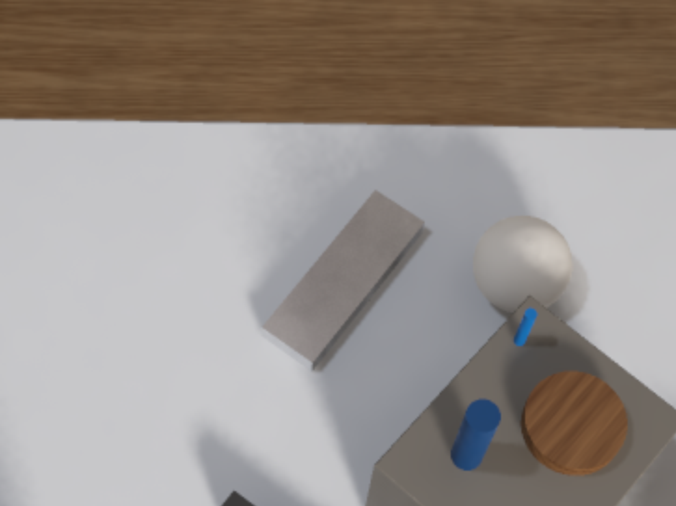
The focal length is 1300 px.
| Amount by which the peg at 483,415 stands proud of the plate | 0.042 m |
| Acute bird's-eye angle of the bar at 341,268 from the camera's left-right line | 54° |
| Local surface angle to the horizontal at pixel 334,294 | 0° |
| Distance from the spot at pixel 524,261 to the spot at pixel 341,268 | 0.076 m |
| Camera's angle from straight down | 26° |
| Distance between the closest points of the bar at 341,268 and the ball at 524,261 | 0.026 m |
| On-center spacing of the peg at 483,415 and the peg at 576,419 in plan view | 0.038 m |
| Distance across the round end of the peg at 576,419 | 0.035 m |
